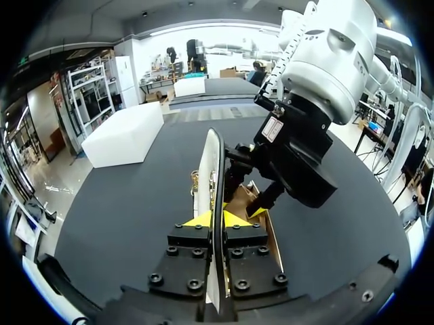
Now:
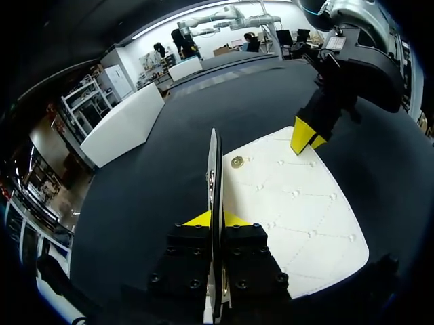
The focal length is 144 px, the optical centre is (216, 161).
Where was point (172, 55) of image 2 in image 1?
[181, 63]
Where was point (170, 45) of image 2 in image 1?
[182, 52]
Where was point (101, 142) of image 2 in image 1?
[102, 149]
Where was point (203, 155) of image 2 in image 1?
[190, 193]
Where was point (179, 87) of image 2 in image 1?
[179, 105]
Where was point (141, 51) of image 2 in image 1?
[154, 49]
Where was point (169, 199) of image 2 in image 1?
[160, 220]
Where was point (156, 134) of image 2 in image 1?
[152, 157]
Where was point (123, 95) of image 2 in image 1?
[124, 88]
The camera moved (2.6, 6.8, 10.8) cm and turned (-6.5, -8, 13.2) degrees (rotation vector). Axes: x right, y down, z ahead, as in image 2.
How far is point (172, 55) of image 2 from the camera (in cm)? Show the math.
Same point in image 1: (181, 63)
Lens distortion: too large to triangulate
Estimated depth ≈ 407.9 cm
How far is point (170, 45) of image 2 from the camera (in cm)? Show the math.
Same point in image 1: (182, 52)
Lens distortion: too large to triangulate
Estimated depth ≈ 380.1 cm
